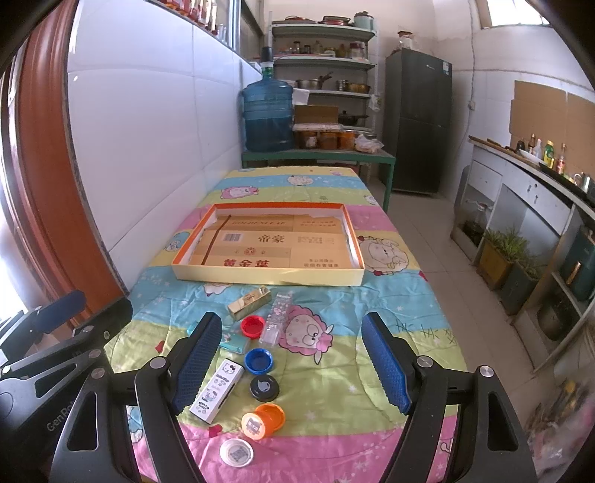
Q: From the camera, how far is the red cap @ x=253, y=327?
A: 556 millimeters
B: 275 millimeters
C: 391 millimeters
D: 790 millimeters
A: B
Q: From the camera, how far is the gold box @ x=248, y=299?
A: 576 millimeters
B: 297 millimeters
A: B
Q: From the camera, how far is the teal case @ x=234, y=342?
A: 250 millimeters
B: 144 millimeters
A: A
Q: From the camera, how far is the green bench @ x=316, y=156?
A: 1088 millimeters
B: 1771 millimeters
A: A
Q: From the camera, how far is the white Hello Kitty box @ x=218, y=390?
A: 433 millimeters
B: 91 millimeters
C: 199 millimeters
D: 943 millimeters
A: C
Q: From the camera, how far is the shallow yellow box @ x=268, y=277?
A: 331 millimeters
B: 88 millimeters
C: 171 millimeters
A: A
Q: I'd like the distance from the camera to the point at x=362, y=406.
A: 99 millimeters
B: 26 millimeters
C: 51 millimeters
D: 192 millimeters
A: D
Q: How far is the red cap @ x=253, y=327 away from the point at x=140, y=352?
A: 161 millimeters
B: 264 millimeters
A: A
